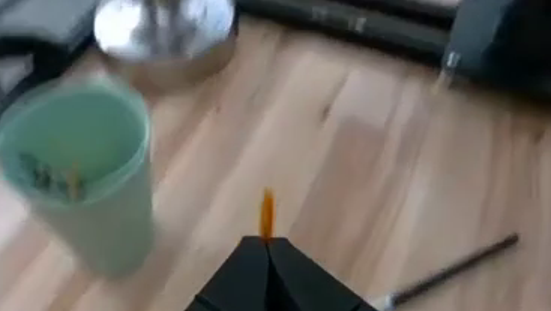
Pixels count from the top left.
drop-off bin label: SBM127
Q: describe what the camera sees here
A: A blurry view of a light wood surface with a pale green cup, a shiny metal object, a thin dark stick-like item and some black equipment, with dark gripper tips at the bottom near a small orange piece.
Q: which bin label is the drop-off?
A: SBM127
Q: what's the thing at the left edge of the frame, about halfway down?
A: It's a pale green cup with some small items inside.
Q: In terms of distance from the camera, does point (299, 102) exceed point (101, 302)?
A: yes
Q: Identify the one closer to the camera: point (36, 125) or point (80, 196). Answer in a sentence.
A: Between point (36, 125) and point (80, 196), the one that comes first in depth is point (80, 196).
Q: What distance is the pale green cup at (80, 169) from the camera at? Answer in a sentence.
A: Measured from the camera, the pale green cup at (80, 169) is 29.0 centimeters away.
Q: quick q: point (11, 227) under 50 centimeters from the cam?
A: yes
